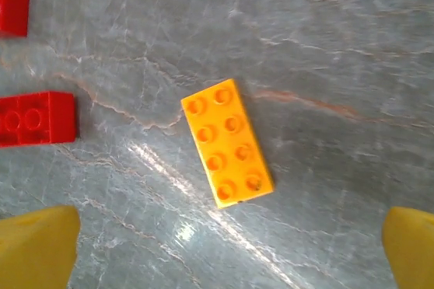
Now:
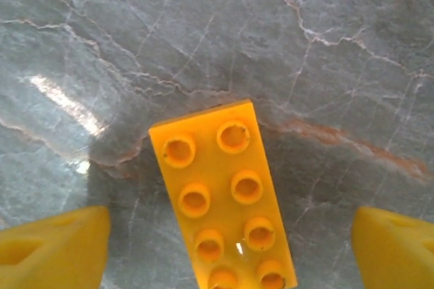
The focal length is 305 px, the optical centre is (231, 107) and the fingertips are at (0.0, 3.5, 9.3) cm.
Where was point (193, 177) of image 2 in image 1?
[202, 120]
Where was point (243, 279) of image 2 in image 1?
[236, 183]
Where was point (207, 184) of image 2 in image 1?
[210, 124]
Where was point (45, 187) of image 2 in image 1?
[134, 143]
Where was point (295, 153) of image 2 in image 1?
[266, 110]
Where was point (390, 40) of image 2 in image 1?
[311, 35]
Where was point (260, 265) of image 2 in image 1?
[245, 174]
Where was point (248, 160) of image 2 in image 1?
[231, 108]
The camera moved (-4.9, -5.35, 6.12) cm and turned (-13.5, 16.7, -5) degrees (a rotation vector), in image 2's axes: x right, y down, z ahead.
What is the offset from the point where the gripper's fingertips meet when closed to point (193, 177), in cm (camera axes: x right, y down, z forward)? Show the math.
In image 1: (202, 120)
Lens distortion: small
With the camera's turn undone = (202, 120) rotated by (13.5, -16.7, 5) degrees = (107, 38)
Parallax in y = 38 − 177 = -139 px
Pixels from centre = 38 − 107 = -69 px
Depth = (focal length × move down − pixels from centre × move ahead) / parallax = (305 × (-5.35) − (-69) × 6.12) / (-139) = (-1631.75 − (-422.28)) / (-139) = -1209.47 / (-139) = 8.7 cm
Right of the camera = (x − centre x) × depth / focal length = (193 − 231) × 8.7 / 305 = -1.1 cm
Down from the camera = (y − centre y) × depth / focal length = (177 − 107) × 8.7 / 305 = 2.0 cm
From the fingertips = (right, down, depth) − fingertips = (-1.1, 2.0, 8.7) − (0.0, 3.5, 9.3) = (-1.1, -1.5, -0.6) cm
Between the fingers? maybe
